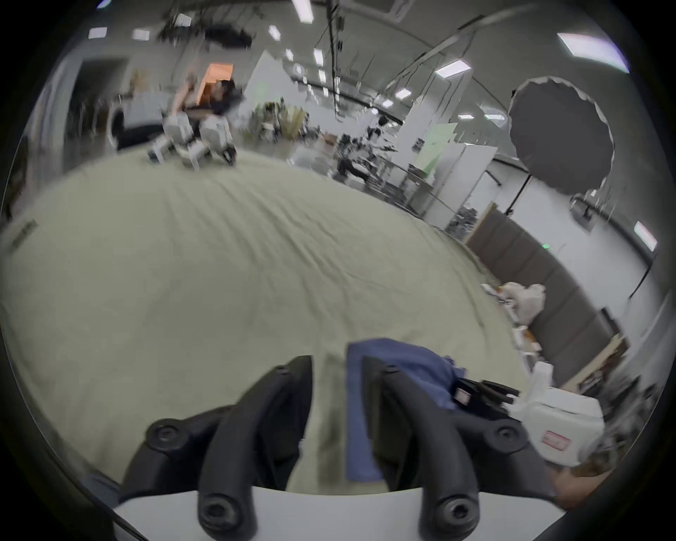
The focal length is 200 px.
Depth of the point at (337, 424) from the viewer? Use mm.
Approximately 157 mm.
Distance from camera to the point at (457, 273) minus distance to the point at (206, 331): what is it? Use mm.
Approximately 503 mm.
Let me check the distance from the point at (457, 273) to the point at (186, 153). Use mm.
Approximately 1021 mm.
Guess how far the point at (505, 266) is from the lens. Use mm.
Approximately 887 mm.
How much deeper does the point at (499, 284) sit in the image than the point at (186, 153)? Use mm.
Approximately 458 mm.
Report the depth value at the point at (189, 238). Use mm.
Approximately 251 mm.
